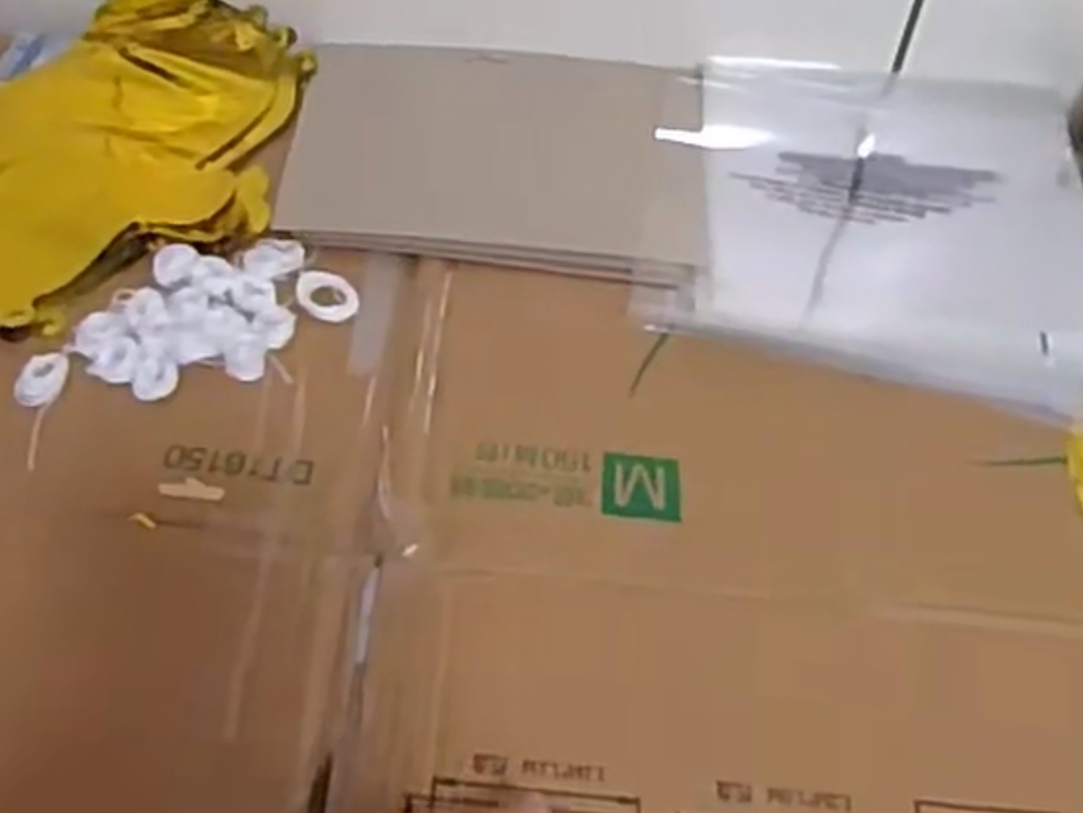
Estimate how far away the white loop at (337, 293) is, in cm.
61.0
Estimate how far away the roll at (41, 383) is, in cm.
56.6
